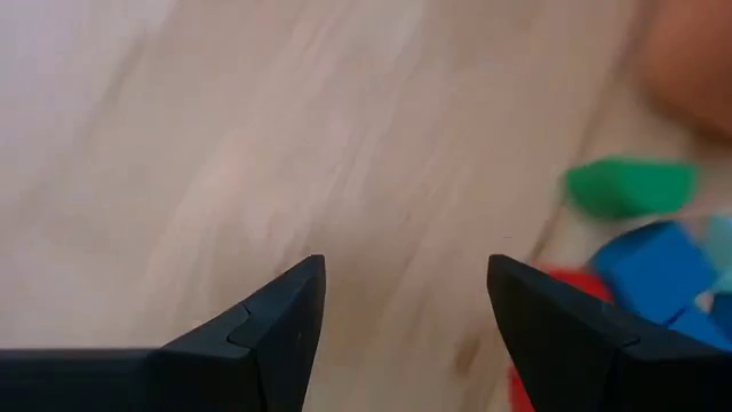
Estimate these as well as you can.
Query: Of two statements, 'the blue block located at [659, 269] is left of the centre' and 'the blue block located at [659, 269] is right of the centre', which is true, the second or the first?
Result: the second
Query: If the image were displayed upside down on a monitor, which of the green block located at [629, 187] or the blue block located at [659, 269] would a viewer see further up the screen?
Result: the blue block
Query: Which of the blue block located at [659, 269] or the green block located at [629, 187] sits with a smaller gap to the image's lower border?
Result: the blue block
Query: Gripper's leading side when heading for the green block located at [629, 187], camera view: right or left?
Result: right
